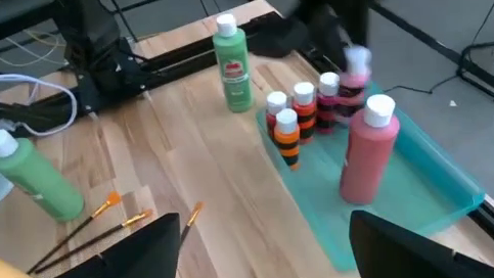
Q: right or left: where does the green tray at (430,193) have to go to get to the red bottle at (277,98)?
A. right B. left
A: B
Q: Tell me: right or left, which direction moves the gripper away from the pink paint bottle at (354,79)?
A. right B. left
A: B
